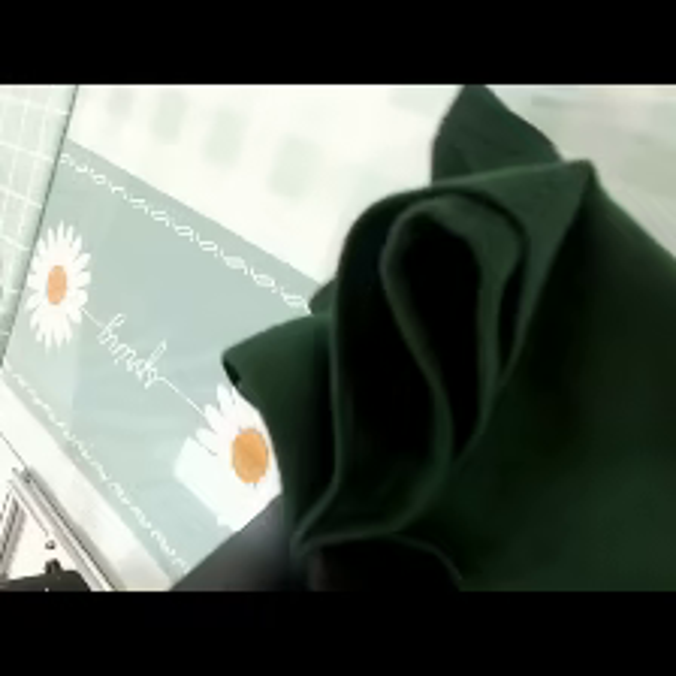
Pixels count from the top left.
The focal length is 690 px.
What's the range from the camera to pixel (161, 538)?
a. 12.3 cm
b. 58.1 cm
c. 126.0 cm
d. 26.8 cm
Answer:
b.
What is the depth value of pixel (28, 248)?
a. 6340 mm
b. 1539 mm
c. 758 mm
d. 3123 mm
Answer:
c.
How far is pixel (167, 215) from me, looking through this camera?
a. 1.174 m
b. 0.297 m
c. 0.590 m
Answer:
c.
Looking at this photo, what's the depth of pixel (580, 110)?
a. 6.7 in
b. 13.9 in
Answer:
b.
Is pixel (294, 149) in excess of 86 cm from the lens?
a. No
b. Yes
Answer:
a.
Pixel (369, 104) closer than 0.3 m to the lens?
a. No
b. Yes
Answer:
a.
